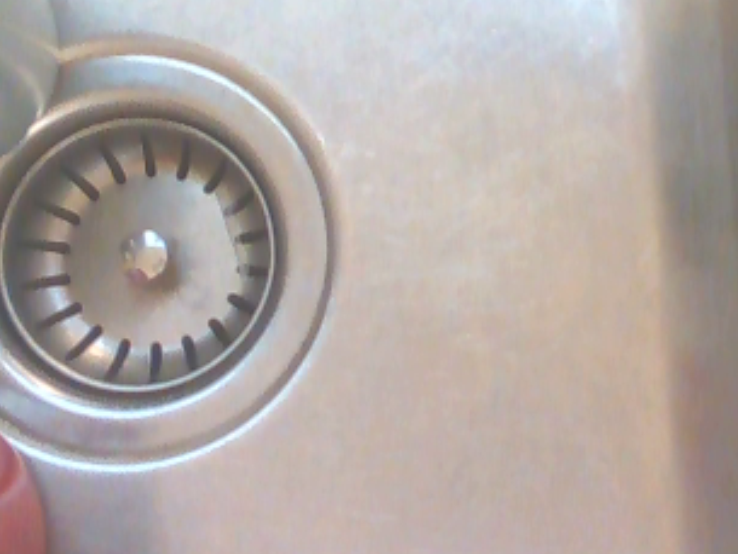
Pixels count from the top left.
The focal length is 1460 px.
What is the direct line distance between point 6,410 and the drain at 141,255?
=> 5.3 cm
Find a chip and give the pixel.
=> Not in frame
